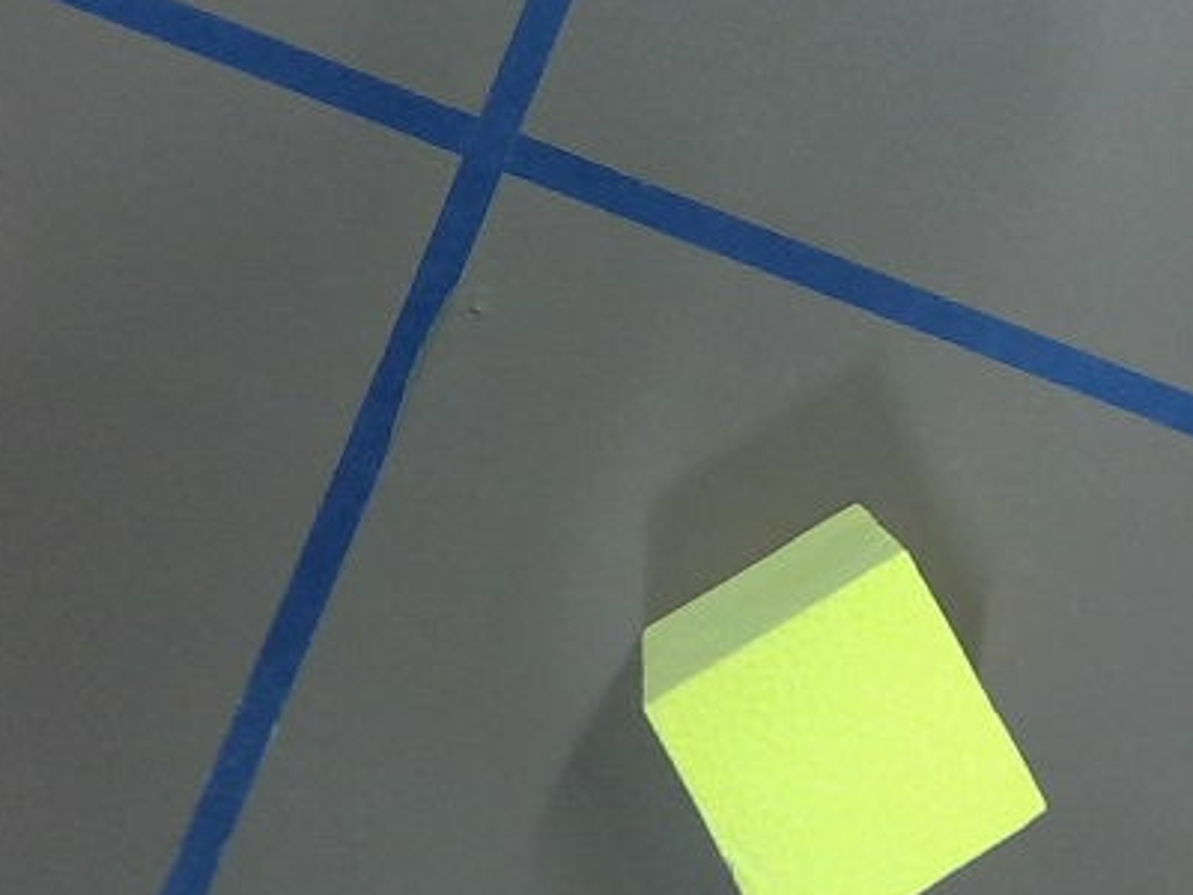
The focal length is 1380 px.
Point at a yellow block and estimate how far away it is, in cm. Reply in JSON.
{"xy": [845, 759], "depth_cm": 25.6}
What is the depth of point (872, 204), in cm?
32.4
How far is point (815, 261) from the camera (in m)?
0.32
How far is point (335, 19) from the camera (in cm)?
31.4
